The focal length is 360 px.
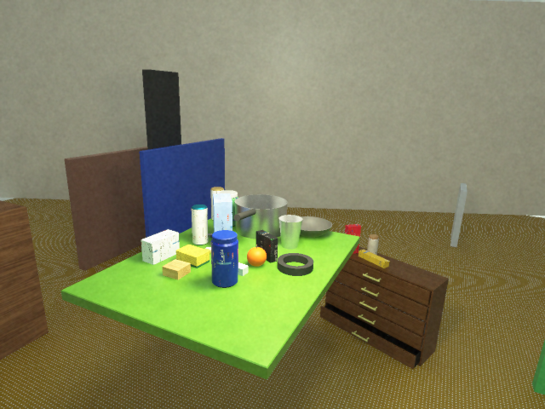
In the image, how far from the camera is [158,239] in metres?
1.103

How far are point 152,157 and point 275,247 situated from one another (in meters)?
1.373

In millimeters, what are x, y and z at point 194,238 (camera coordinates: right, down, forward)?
(-266, 115, 1234)

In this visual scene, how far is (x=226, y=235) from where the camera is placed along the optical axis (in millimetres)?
953

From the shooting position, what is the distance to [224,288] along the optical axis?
971 millimetres

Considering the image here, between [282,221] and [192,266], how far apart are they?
1.068ft

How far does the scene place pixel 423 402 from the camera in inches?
69.38

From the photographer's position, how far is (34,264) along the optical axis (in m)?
2.047

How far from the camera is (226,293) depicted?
947 mm

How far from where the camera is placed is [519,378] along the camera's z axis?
6.341 feet

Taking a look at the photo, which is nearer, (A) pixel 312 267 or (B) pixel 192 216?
(A) pixel 312 267

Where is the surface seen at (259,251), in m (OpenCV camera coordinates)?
(-0.039, 0.141, 1.081)

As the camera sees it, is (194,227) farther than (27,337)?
No

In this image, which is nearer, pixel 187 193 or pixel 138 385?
pixel 138 385

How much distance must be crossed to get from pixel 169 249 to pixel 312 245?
0.482m

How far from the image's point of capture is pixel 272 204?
1.464 metres

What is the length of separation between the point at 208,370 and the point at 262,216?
110.6 centimetres
